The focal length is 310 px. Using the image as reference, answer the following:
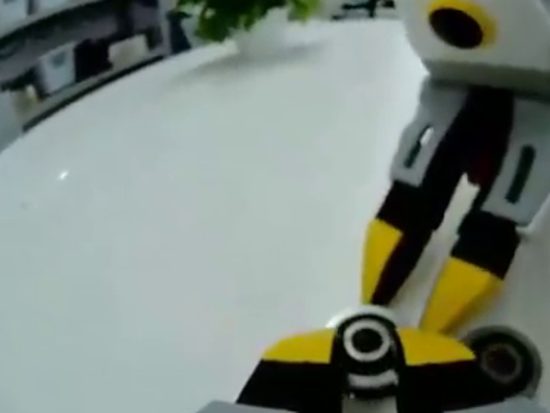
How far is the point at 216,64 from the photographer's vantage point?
805mm

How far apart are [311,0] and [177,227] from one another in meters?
0.679

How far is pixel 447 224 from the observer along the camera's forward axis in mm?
187

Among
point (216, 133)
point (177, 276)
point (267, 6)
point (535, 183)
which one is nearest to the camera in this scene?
point (535, 183)

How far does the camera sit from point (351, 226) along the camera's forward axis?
20.6 cm

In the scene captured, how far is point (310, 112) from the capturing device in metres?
0.386

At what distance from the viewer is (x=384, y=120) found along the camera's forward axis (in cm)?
33.5

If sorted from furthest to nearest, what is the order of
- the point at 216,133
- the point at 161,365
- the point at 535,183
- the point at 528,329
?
the point at 216,133, the point at 161,365, the point at 528,329, the point at 535,183

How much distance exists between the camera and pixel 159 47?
229.7 centimetres

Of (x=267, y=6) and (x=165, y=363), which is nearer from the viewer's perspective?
(x=165, y=363)

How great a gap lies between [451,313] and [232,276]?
0.128m

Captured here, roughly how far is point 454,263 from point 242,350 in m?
0.110

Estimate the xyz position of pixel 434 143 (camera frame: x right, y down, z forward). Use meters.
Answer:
(0.076, -0.031, 0.136)

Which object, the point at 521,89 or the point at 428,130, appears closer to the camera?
the point at 521,89

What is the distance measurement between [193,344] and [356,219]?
0.134 metres

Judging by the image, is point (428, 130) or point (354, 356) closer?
point (354, 356)

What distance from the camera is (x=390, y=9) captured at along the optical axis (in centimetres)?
297.4

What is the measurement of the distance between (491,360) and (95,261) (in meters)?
0.267

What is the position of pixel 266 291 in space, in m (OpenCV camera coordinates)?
(-0.007, 0.049, 0.178)

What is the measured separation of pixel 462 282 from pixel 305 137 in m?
0.248

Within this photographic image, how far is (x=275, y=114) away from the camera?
397mm

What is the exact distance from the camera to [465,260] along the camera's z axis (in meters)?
0.106

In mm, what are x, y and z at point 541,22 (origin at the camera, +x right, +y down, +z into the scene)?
(89, -66, 66)
